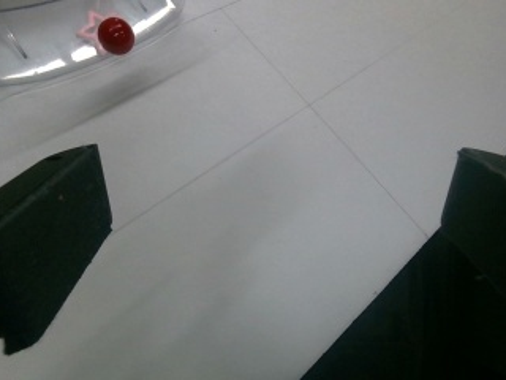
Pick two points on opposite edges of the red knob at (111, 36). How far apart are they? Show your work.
Actual size ≈ 1.6 cm
Endpoints: (98, 36), (133, 36)
Size in pixels = 133 - 98 = 35 px
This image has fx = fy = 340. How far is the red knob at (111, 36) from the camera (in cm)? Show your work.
Depth = focal length · actual size / size in pixels = 340 · 1.6 / 35 = 15.5 cm
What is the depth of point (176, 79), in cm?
20.4
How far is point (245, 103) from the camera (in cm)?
20.8
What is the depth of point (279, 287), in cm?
17.2
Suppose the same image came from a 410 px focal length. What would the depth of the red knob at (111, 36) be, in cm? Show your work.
Depth = focal length · actual size / size in pixels = 410 · 1.6 / 35 = 18.7 cm
